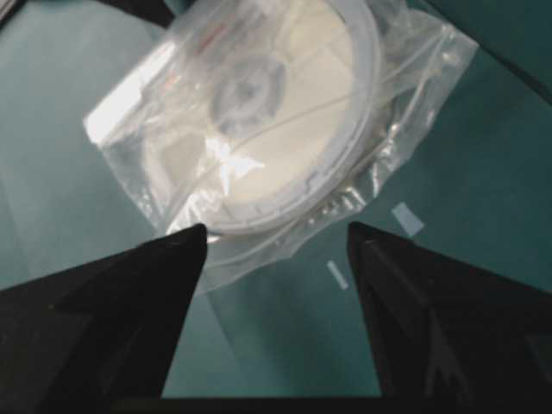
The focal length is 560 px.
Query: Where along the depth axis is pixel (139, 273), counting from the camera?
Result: About 10.8 centimeters
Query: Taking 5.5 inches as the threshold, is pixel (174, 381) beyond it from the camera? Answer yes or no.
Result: Yes
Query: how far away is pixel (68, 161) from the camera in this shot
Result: About 43.1 centimeters
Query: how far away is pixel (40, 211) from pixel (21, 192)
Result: About 3.7 centimeters
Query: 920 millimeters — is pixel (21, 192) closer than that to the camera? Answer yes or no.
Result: Yes
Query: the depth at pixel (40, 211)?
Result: About 43.4 centimeters
